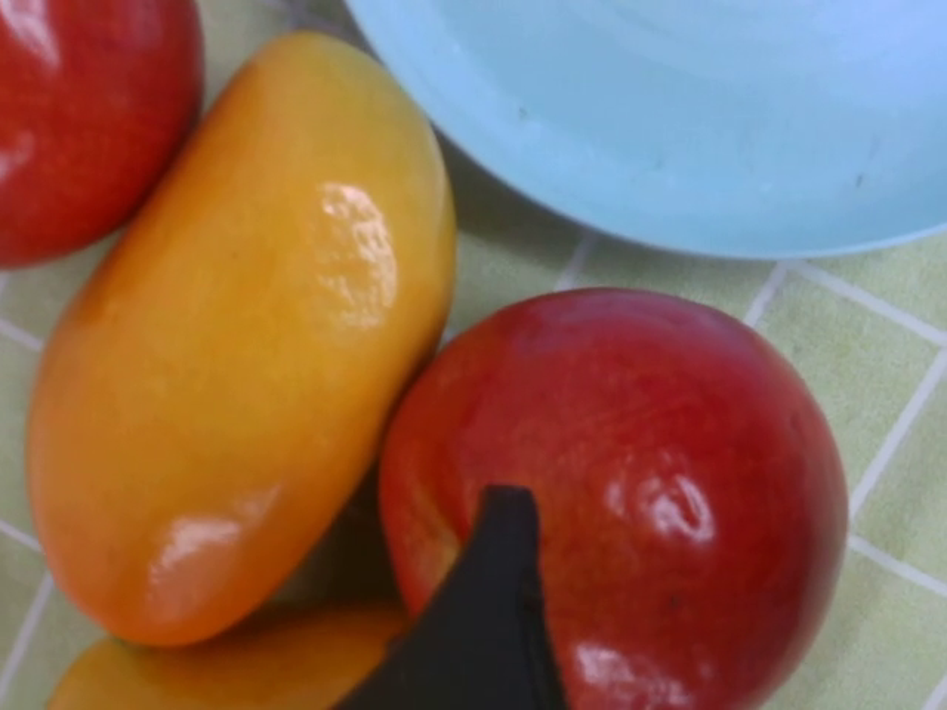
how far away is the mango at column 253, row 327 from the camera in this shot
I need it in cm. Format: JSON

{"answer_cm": 15.5}

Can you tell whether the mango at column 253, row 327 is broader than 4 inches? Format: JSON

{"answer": false}

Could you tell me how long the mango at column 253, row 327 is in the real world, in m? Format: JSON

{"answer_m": 0.113}

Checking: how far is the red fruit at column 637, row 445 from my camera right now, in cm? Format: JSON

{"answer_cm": 13.0}

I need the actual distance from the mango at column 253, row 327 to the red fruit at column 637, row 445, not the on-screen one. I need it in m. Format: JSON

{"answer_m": 0.069}

